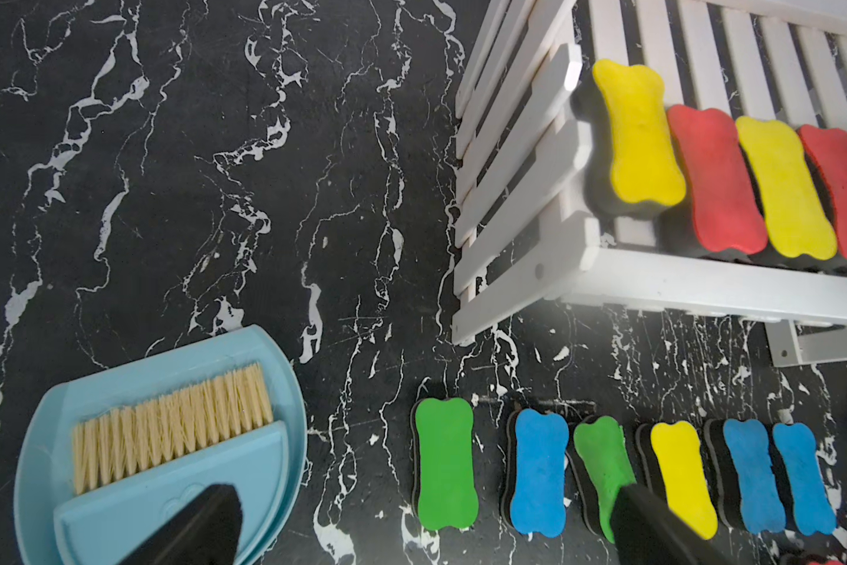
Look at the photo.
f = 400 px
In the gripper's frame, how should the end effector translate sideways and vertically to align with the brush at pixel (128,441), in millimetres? You'd move 173 millimetres left and 92 millimetres down.
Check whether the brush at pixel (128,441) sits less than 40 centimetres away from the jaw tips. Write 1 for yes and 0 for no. 1
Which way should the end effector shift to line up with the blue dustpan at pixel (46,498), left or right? Pretty sure it's left.
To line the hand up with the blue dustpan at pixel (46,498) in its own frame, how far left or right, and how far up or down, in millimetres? Shift 207 millimetres left and 106 millimetres down.
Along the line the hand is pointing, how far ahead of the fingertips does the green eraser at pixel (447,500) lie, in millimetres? Approximately 99 millimetres.
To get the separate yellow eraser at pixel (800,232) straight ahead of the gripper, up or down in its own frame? Shift up.
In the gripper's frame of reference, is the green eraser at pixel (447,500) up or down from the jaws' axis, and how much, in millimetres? It's 135 millimetres down in the gripper's frame.
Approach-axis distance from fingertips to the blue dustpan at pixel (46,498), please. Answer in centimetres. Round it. 8 centimetres in the pointing direction.
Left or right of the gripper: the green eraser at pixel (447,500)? right
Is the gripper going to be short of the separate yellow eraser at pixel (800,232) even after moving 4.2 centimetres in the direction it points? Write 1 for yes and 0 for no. 1
